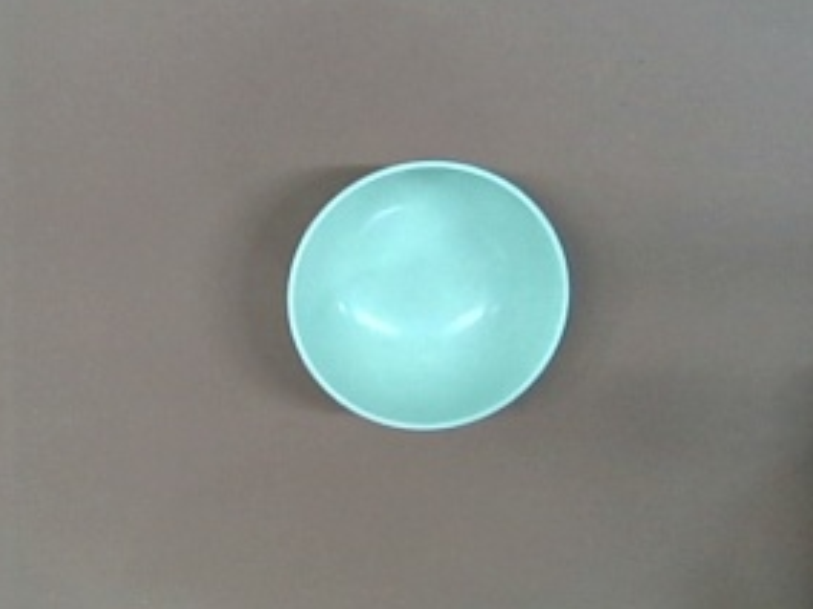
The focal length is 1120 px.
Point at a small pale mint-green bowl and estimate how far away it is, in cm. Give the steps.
Location: (432, 271)
Edge pixels: (288, 295), (567, 295)
Size in pixels = 567 − 288 = 279 px
Actual size ≈ 13.7 cm
Distance = focal length × actual size ÷ size in pixels = 1120 × 13.7 ÷ 279 = 55.0 cm
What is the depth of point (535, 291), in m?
0.55
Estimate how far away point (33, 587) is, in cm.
63.9
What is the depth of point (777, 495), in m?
0.61
